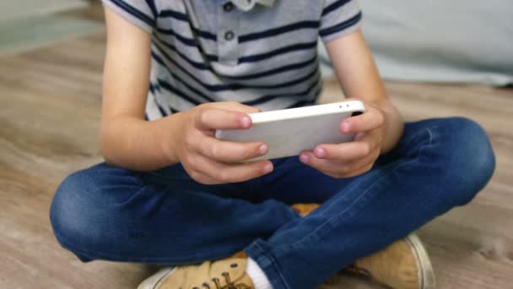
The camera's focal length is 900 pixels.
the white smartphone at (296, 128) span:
14.0 cm
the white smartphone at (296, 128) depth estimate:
84.1 cm
